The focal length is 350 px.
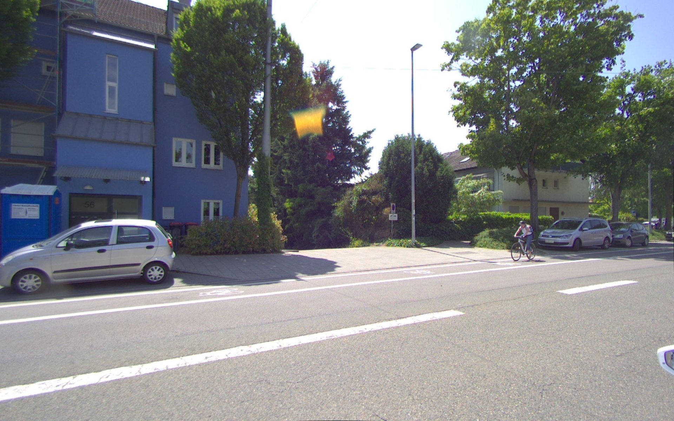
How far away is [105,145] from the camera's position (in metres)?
12.4

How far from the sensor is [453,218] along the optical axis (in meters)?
23.1

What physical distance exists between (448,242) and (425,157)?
5187 mm

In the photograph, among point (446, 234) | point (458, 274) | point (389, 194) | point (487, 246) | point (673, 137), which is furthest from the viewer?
point (673, 137)

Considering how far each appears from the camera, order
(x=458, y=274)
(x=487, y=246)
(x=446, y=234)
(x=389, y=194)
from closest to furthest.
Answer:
1. (x=458, y=274)
2. (x=487, y=246)
3. (x=389, y=194)
4. (x=446, y=234)

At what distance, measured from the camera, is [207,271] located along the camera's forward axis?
970cm

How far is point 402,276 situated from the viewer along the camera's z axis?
29.3 feet

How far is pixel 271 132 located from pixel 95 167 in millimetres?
6644

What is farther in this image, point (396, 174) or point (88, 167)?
point (396, 174)

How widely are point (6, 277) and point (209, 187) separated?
9723 mm

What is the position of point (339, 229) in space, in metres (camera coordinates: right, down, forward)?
(0.04, 1.25, 26.94)

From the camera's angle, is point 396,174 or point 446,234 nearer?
point 396,174

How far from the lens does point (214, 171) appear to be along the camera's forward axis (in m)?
16.7

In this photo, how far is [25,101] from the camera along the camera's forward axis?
42.3ft

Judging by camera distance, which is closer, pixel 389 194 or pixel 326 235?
pixel 389 194

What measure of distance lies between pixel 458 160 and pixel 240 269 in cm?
3369

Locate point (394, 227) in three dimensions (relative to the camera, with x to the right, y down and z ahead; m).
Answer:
(3.23, 0.82, 20.25)

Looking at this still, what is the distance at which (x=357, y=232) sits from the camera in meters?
24.6

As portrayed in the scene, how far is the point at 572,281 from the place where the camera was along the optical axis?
759 cm

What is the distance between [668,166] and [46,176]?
45169mm

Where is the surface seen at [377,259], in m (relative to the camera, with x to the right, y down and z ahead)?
(1.40, 1.65, 12.71)

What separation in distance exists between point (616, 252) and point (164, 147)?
20.5m

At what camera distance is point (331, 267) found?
11018 mm
